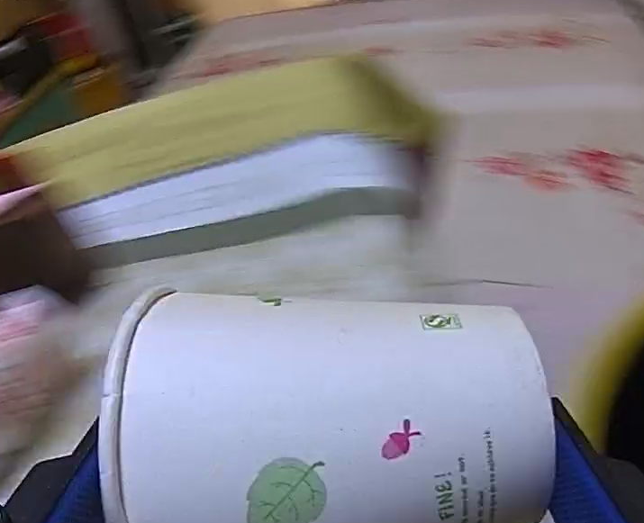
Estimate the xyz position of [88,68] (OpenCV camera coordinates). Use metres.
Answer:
(-1.044, -0.859, 2.217)

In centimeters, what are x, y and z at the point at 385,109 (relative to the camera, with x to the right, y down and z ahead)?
(5.2, -12.6, 44.6)

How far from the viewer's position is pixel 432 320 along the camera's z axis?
0.367 ft

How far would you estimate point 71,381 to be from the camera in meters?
0.25

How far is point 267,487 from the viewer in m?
0.09

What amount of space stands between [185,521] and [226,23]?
9.041 ft

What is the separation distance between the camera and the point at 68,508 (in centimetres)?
7.8

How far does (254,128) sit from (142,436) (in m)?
0.29

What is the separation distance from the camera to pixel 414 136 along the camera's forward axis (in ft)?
1.55

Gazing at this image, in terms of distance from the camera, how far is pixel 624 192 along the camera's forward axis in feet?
3.30

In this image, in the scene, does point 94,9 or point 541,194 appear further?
point 94,9

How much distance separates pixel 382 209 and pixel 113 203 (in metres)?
0.19

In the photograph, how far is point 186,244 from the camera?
31.1 centimetres

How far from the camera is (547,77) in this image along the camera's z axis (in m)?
1.40

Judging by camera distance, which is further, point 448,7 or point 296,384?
point 448,7

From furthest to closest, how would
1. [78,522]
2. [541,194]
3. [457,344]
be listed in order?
[541,194]
[457,344]
[78,522]

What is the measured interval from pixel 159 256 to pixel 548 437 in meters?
0.26

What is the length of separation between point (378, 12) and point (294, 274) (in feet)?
6.85

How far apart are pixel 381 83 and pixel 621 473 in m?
0.40

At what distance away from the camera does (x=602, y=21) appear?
162.7 centimetres

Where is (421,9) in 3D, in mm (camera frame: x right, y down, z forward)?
(389, -991, 1997)

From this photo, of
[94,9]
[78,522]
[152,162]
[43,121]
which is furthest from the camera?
[94,9]

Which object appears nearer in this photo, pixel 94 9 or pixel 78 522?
pixel 78 522
